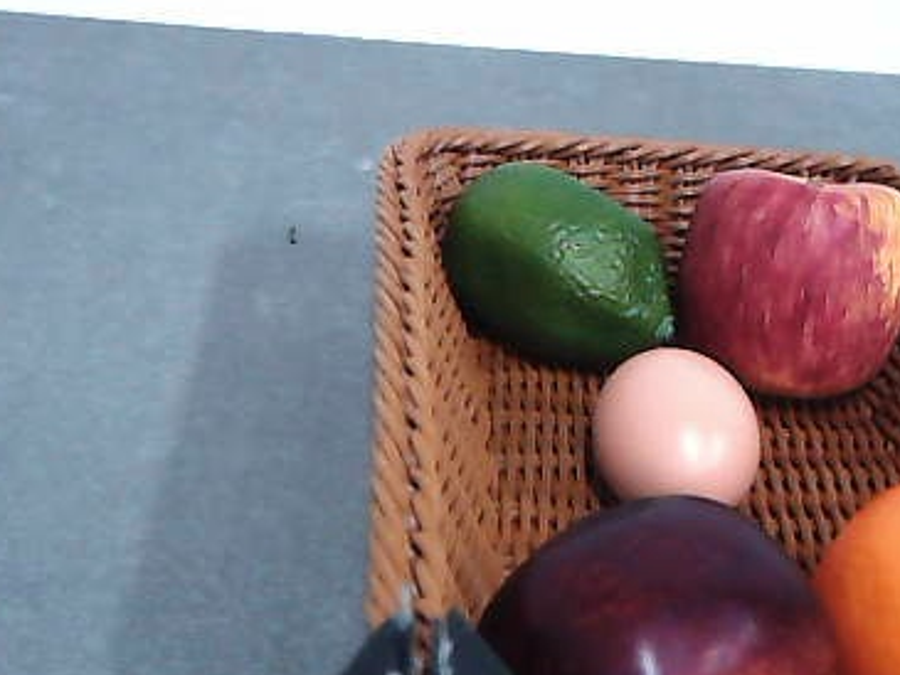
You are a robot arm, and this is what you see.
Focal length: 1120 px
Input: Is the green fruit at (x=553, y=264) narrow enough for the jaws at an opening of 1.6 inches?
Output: No
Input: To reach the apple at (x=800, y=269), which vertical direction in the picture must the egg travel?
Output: Up
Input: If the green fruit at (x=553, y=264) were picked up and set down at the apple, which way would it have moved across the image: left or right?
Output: Right
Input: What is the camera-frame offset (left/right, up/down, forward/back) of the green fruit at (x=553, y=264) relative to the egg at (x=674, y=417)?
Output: Left by 1.0 inches, up by 1.8 inches, forward by 2.2 inches
